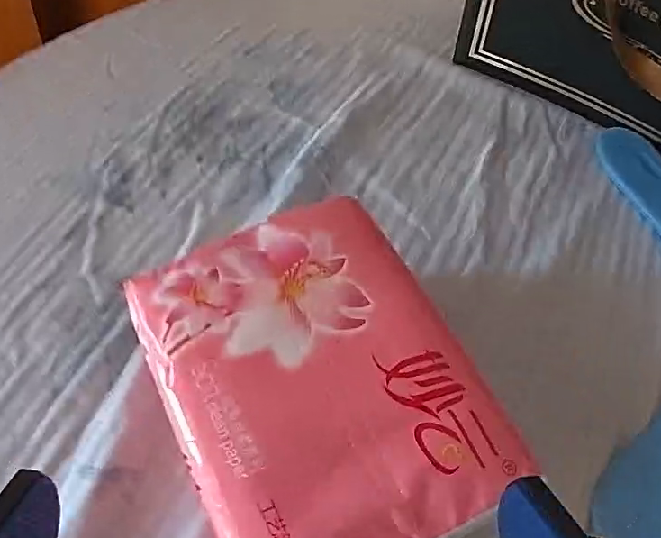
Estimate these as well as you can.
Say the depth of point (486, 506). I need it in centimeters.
roughly 12.9 cm
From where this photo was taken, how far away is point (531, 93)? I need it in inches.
roughly 13.2 in
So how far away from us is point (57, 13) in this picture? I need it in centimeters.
roughly 45.9 cm
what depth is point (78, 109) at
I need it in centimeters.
roughly 29.6 cm
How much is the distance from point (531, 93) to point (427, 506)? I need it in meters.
roughly 0.291 m
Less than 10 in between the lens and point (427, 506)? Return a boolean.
true
